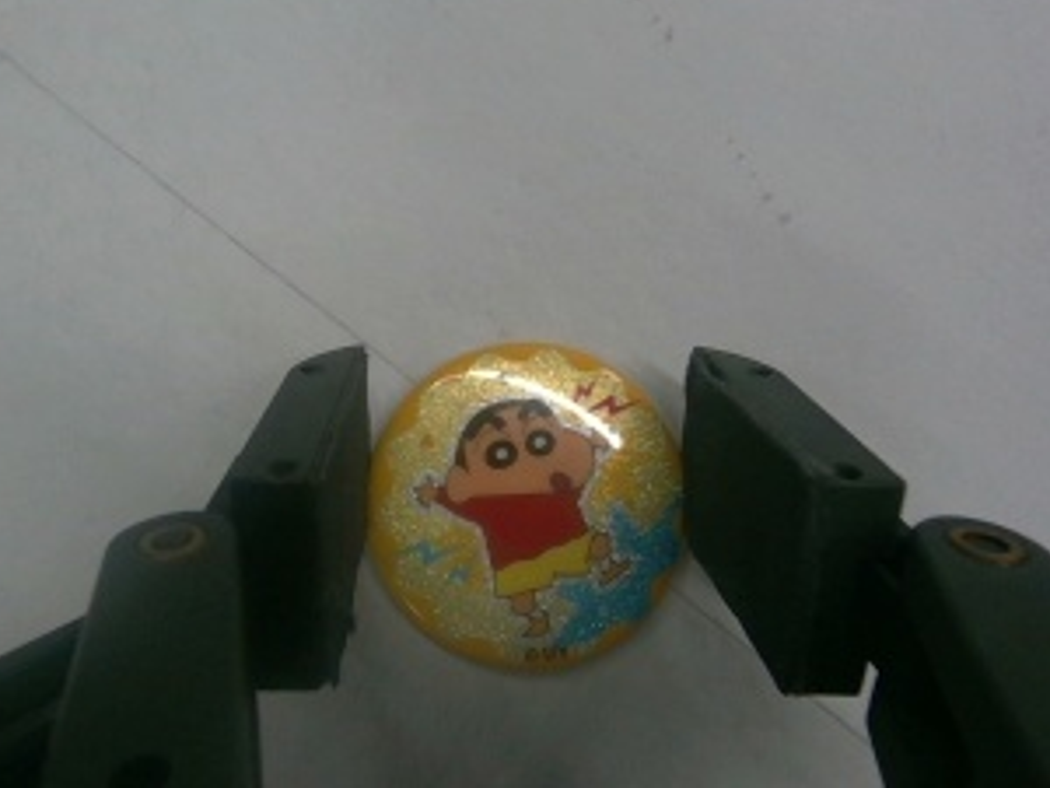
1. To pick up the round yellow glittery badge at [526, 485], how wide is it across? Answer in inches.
1.4in
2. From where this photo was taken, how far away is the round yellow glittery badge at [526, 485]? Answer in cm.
8.8cm
